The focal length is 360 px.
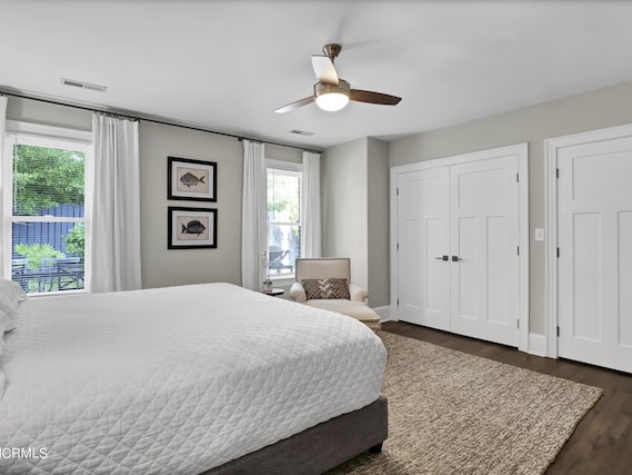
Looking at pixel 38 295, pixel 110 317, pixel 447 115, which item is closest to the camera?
pixel 110 317

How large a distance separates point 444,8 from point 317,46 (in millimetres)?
834

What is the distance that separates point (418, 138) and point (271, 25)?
10.0ft

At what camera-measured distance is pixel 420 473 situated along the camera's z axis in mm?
1862

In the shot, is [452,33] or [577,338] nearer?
[452,33]

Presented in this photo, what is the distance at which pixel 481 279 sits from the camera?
13.9 ft

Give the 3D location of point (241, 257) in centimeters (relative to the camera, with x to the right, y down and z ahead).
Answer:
(-98, 26, 468)

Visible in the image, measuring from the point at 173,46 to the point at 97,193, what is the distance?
72.5 inches

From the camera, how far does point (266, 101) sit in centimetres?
356

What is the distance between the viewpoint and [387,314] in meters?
5.15

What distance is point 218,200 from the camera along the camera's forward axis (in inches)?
178

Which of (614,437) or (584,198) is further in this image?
(584,198)

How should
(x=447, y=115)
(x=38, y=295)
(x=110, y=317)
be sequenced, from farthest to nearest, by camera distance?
(x=447, y=115)
(x=38, y=295)
(x=110, y=317)

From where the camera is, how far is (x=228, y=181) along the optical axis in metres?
4.60

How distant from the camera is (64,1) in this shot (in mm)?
1953

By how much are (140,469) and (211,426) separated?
26cm

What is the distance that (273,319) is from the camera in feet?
6.52

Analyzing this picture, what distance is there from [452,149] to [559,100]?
3.74 ft

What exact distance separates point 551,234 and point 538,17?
7.22ft

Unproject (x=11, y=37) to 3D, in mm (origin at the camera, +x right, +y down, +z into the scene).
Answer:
(-2010, -1320, 2296)

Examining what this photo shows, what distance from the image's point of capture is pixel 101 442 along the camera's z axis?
116cm

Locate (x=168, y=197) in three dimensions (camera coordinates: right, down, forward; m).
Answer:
(-1.72, -0.47, 4.12)
